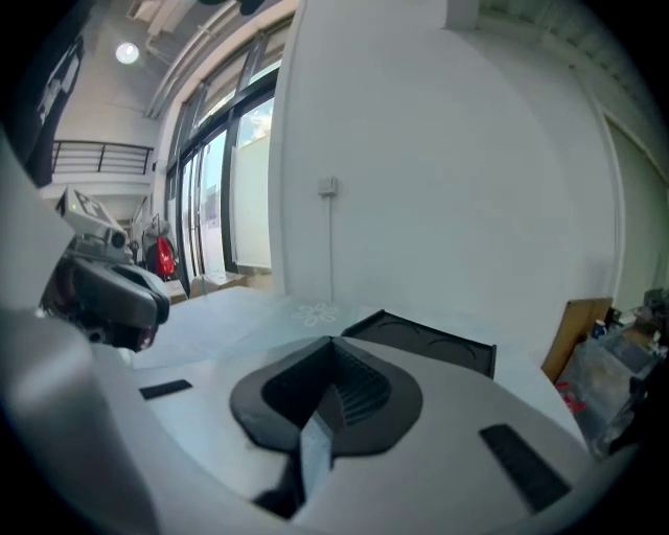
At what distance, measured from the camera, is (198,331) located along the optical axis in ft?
1.205

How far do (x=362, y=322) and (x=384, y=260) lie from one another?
0.417 meters

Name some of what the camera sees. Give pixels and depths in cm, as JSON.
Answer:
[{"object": "box", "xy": [422, 341], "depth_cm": 24.6}]

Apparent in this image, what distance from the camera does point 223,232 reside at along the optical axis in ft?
4.872

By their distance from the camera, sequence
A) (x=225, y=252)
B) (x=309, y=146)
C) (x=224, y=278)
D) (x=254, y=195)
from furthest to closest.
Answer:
1. (x=225, y=252)
2. (x=254, y=195)
3. (x=224, y=278)
4. (x=309, y=146)

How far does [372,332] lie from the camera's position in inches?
11.54

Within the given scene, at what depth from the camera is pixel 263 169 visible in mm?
1245

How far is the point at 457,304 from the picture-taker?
22.75 inches

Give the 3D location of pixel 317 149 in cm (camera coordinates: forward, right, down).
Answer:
(70.5, -9.1, -58.5)

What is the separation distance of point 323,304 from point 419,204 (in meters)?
0.558

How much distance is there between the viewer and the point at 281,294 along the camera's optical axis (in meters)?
0.909

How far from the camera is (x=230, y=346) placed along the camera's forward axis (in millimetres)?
328

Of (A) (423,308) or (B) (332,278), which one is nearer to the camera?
(A) (423,308)

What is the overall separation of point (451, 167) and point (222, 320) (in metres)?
1.035

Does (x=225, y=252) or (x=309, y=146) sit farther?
(x=225, y=252)

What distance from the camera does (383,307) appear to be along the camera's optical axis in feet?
2.314

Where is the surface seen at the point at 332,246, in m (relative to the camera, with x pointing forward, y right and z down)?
(0.758, -0.010, -0.087)

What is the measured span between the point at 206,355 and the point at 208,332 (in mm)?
115
